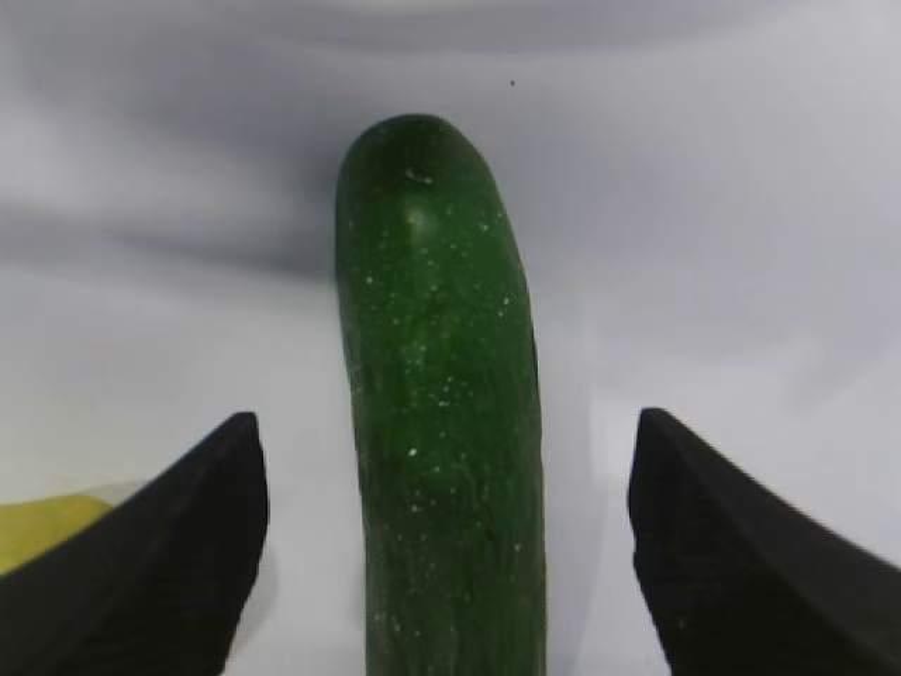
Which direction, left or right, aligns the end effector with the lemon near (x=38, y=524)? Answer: Left!
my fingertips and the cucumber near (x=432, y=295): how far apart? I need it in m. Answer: roughly 0.032 m
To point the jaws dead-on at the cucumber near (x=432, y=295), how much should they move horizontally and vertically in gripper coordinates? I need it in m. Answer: Left 0.002 m, up 0.021 m
